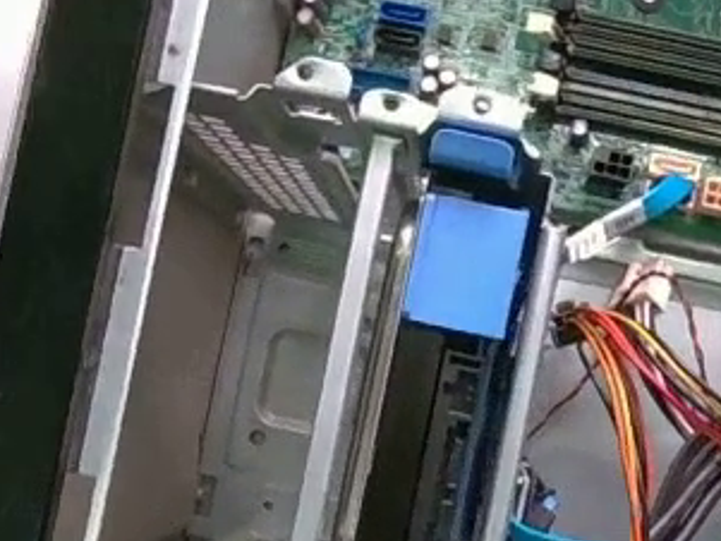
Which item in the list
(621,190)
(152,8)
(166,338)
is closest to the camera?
(152,8)

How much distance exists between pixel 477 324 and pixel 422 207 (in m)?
0.03

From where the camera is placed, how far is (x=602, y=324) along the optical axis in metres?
0.28

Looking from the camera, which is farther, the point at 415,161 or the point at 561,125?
the point at 561,125

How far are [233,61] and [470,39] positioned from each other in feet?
0.31

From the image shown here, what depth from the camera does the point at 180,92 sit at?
0.20 m

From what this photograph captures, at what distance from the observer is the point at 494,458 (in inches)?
7.86

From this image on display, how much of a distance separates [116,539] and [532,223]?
144 mm

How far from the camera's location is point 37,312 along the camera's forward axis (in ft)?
0.61

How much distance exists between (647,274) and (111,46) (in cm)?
20.6

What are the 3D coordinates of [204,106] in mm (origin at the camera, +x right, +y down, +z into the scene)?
(-33, -35, 217)

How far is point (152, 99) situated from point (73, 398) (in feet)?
0.20

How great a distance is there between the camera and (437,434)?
0.20 m

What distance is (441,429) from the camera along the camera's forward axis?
19.6cm

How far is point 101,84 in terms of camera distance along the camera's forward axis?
7.54 inches

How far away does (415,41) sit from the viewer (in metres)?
0.35

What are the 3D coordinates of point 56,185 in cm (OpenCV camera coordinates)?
(-5.7, -1.5, 19.0)

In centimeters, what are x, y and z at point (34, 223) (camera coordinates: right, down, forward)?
(-6.1, -0.8, 18.9)

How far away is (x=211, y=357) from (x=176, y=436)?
0.04 metres

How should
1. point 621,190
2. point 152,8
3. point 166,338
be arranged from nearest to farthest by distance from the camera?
1. point 152,8
2. point 166,338
3. point 621,190

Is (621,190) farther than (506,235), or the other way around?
(621,190)

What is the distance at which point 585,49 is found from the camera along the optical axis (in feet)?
1.12
